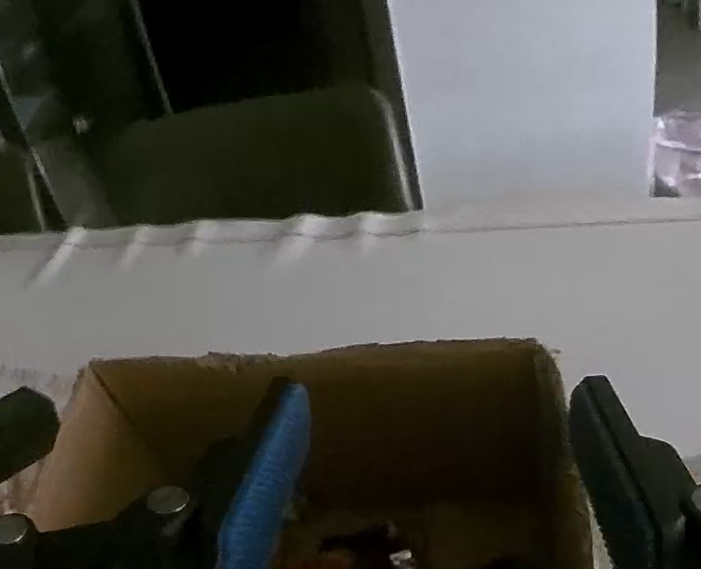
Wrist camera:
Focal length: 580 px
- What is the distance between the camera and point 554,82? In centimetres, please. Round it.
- Maybe 118 centimetres.
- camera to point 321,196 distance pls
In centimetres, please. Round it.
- 63 centimetres.
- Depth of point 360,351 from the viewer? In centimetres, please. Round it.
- That's 25 centimetres.
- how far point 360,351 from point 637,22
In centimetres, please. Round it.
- roughly 115 centimetres
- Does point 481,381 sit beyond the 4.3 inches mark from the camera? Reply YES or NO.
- YES
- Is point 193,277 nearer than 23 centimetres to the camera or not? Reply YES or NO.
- NO
